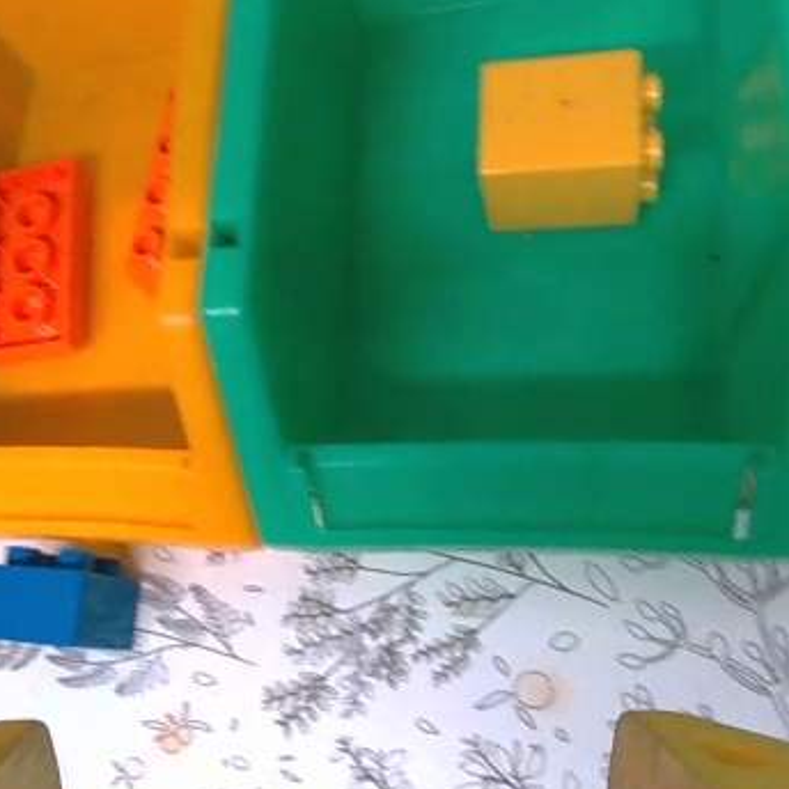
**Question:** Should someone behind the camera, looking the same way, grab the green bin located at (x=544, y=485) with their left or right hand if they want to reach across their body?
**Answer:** left

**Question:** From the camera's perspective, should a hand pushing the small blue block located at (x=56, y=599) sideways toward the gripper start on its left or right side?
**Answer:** left

